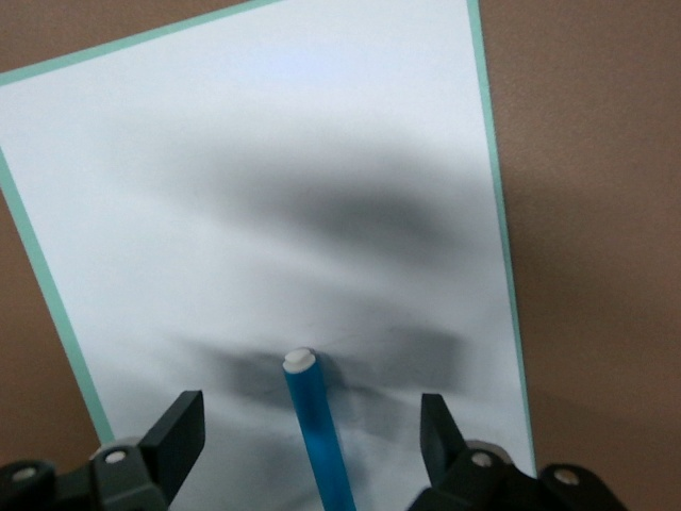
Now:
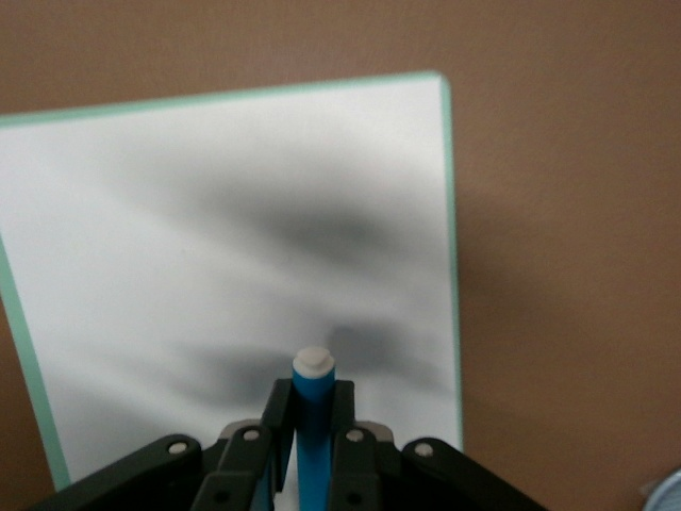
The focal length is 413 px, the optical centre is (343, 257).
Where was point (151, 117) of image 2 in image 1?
[148, 52]
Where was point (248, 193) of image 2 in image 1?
[257, 121]
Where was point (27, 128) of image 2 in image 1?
[30, 82]
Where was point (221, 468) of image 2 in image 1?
on the gripper
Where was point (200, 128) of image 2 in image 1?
[199, 56]
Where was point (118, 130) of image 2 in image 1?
[117, 71]
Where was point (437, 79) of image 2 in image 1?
out of view
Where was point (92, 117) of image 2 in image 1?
[90, 61]
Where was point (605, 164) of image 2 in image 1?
out of view
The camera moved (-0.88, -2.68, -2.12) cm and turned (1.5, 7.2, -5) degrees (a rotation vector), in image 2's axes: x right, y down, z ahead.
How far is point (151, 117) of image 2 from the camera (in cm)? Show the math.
Same point in image 1: (148, 52)
Lens distortion: small
Without the rotation = (148, 52) rotated by (-1.5, -7.2, 5) degrees = (103, 33)
Parallax in y = 33 - 117 = -84 px
Pixels from centre = 33 - 257 = -224 px
Depth = (focal length * move down - pixels from centre * move ahead) / parallax = (413 * (-2.68) - (-224) * (-2.12)) / (-84) = (-1106.84 - 474.88) / (-84) = -1581.72 / (-84) = 18.8 cm
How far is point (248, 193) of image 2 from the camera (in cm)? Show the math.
Same point in image 1: (257, 121)
Lens distortion: small
Without the rotation = (257, 121) rotated by (-1.5, -7.2, 5) degrees = (214, 119)
Parallax in y = 119 - 193 = -74 px
Pixels from centre = 119 - 257 = -138 px
Depth = (focal length * move down - pixels from centre * move ahead) / parallax = (413 * (-2.68) - (-138) * (-2.12)) / (-74) = (-1106.84 - 292.56) / (-74) = -1399.4 / (-74) = 18.9 cm
